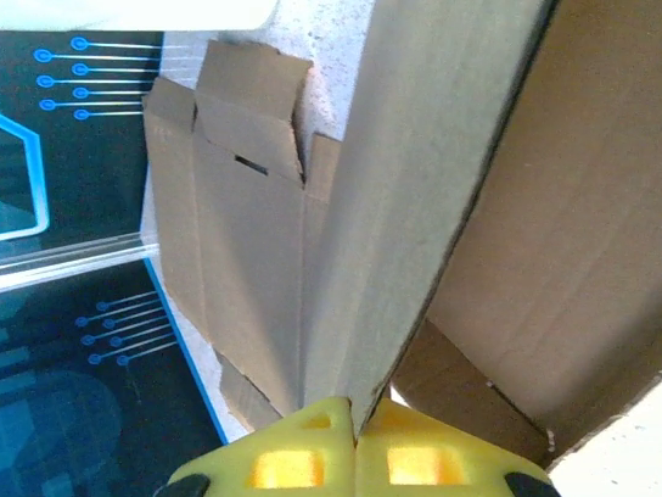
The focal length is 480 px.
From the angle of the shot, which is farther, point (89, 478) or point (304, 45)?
point (89, 478)

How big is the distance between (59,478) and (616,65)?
821 millimetres

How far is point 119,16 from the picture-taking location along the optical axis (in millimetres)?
322

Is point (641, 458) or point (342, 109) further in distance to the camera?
point (342, 109)

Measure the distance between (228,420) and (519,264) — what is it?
0.596 metres

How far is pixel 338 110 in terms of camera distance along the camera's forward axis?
1.127ft

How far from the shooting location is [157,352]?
84.9 cm

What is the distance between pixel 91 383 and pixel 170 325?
0.522 feet

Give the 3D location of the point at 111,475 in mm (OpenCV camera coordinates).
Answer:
(-327, 338, 717)

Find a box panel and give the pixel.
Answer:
[444,132]

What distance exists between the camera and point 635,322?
0.206 meters

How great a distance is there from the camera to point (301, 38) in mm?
361

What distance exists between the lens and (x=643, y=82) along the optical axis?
18.5cm

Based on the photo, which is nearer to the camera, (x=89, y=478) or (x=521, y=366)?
(x=521, y=366)

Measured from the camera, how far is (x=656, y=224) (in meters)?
0.192

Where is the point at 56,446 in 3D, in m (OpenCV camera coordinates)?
(-0.405, 0.292, 0.714)

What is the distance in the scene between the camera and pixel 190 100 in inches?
21.47

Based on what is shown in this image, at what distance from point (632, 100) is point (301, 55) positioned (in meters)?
0.245
